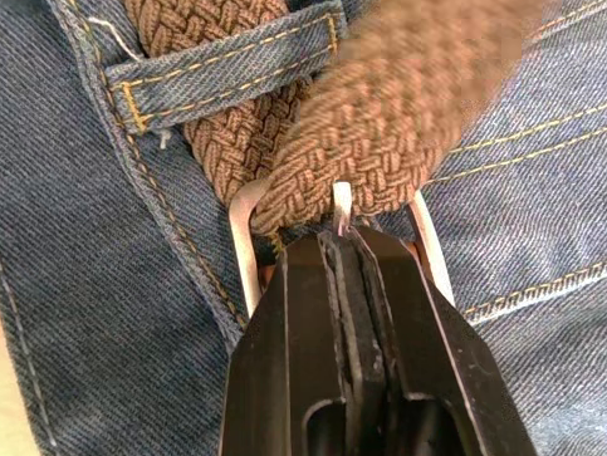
**Question:** Is pixel (121, 295) nearer to the point the photo was taken from than pixel (600, 166)? (yes/no)
**Answer:** yes

**Question:** Which of the silver buckle @ (240, 235) and pixel (585, 180) is at the front, depth-wise?
**Answer:** silver buckle @ (240, 235)

**Question:** Tell me the distance between the camera and pixel (590, 205). [cm] Round it. Just the number.
**Answer:** 13

**Question:** Less than 20 centimetres between the lens and pixel (236, 102)? (yes/no)
**Answer:** yes

**Question:** Measure how far pixel (236, 102) and the silver buckle @ (240, 235) are from each other. [cm] Round it. Just the number.
**Answer:** 3

**Question:** the depth at pixel (38, 401) (cm)? Round it. Just the number.
**Answer:** 10

**Question:** How far would I have to move to get from pixel (121, 295) to pixel (38, 401) in a straight line (cm)? Round it. Just the number.
**Answer:** 3

